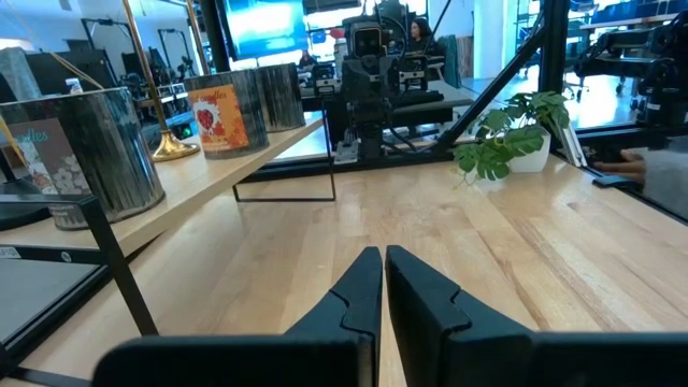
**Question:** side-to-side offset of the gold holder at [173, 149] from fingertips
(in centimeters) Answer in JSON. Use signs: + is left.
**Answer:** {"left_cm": 22.6}

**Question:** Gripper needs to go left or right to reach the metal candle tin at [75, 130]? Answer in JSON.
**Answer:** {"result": "left"}

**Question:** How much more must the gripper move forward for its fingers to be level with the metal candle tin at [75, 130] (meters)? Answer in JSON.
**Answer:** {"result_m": 0.133}

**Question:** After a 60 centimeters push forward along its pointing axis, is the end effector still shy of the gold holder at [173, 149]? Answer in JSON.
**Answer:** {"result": false}

